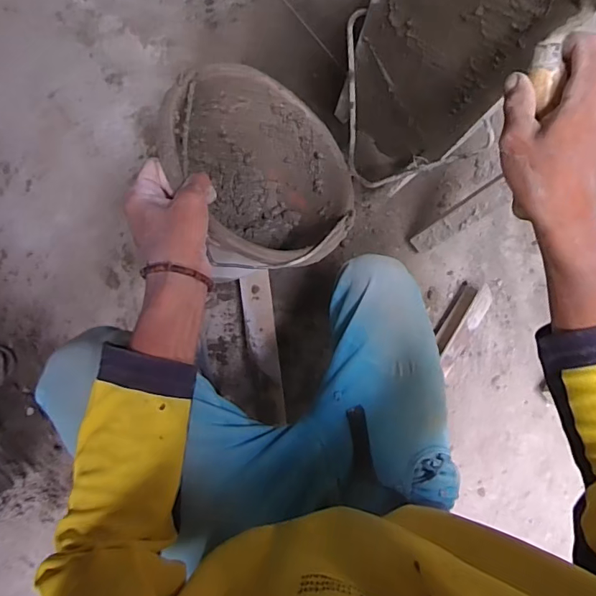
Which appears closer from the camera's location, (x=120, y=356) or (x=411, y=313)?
(x=120, y=356)

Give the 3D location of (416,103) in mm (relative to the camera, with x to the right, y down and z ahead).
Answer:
(158, -258, 606)

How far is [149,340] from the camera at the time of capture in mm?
359

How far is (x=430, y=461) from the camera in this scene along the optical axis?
0.588 m

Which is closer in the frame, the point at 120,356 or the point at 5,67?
the point at 120,356

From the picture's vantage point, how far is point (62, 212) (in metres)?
0.851

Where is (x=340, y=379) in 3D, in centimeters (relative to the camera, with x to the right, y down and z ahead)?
(5.5, 10.4, 58.4)

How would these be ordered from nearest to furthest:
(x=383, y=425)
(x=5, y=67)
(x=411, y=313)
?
(x=383, y=425)
(x=411, y=313)
(x=5, y=67)

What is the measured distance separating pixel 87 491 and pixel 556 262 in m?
0.394

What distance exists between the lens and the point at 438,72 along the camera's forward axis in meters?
0.530

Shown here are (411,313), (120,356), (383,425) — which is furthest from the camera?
(411,313)

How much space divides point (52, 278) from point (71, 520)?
59.9cm

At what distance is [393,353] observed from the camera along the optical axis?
2.008 ft

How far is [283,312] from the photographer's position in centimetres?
87.0

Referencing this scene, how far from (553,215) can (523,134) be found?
0.062m

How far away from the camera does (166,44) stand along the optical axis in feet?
2.917

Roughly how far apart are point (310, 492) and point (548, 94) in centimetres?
45.4

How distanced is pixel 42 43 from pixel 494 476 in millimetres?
1176

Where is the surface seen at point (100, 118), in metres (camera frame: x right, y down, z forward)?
(-0.374, -0.341, 0.866)

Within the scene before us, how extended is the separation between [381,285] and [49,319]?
60.6cm

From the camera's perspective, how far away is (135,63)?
875 millimetres

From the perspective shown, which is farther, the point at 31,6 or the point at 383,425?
the point at 31,6

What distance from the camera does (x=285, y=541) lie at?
427mm
